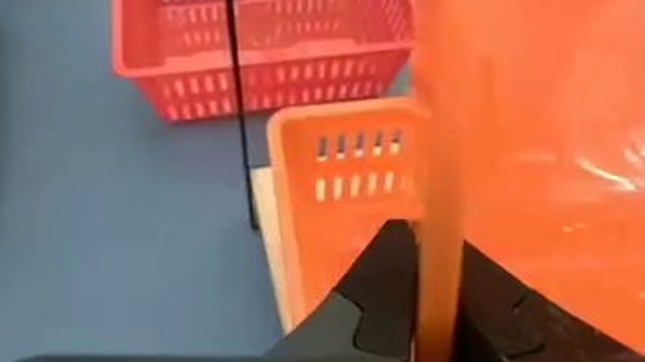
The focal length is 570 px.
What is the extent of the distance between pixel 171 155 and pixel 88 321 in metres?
0.088

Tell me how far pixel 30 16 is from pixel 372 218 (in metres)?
0.246

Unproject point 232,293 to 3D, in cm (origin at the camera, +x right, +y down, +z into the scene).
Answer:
(-4.0, 5.1, 26.3)

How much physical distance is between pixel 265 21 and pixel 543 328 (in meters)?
0.305

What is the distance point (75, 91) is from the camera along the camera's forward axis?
1.014ft

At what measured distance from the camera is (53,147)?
29.2 centimetres

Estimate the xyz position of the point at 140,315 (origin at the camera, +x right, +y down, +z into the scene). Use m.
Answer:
(-0.079, 0.059, 0.256)

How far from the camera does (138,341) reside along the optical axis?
0.251 m

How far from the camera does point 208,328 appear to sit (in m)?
0.255

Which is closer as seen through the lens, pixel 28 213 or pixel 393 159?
pixel 393 159

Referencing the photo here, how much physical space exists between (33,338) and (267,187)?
0.385 ft

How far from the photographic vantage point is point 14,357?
0.243 metres

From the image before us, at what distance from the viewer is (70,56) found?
1.050 ft

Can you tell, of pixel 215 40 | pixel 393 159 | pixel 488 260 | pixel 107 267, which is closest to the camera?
pixel 488 260

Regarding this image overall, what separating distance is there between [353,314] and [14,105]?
0.292 meters

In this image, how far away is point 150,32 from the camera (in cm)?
30.3

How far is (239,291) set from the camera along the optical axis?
0.264 m

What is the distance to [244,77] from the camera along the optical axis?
27.7 centimetres

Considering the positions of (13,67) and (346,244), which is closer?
(346,244)

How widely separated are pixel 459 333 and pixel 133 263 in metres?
0.221

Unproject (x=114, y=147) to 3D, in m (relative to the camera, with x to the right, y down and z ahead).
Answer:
(-0.106, -0.018, 0.294)

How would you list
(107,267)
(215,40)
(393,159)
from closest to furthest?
(393,159)
(107,267)
(215,40)

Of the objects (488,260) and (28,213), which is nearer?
(488,260)
